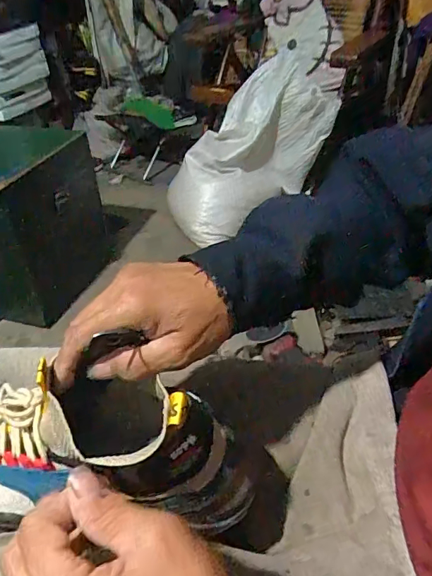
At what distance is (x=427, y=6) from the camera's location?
4.413 feet

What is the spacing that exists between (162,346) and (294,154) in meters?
1.105

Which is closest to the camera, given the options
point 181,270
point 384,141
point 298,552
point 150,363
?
point 150,363

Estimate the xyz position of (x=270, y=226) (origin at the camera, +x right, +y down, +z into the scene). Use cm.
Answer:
(16.4, -18.8, 140.6)

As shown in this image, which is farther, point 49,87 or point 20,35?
point 49,87

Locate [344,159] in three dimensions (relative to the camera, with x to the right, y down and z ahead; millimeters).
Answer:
(403, -406, 1456)

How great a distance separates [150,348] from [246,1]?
4.645ft

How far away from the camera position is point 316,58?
136.1 centimetres

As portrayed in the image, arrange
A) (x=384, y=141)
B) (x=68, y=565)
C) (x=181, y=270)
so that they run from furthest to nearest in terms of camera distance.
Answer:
(x=384, y=141)
(x=181, y=270)
(x=68, y=565)

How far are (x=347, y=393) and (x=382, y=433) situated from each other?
0.053m

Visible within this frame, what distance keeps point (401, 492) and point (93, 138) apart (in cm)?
169.8

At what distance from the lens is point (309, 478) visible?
404 mm

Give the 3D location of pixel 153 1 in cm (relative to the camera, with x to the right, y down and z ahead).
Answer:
(-22.2, -101.7, 164.3)

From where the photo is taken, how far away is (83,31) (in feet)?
5.309

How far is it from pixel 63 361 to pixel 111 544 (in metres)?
0.126

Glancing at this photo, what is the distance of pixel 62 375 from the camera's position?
317 mm

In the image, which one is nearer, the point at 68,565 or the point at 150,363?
the point at 68,565

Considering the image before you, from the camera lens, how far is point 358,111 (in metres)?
1.402

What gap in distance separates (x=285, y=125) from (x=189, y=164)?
30.7 cm

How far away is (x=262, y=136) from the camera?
1.245 meters

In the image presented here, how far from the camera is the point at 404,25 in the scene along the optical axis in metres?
1.324

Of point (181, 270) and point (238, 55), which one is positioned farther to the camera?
point (238, 55)

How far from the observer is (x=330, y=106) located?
46.02 inches
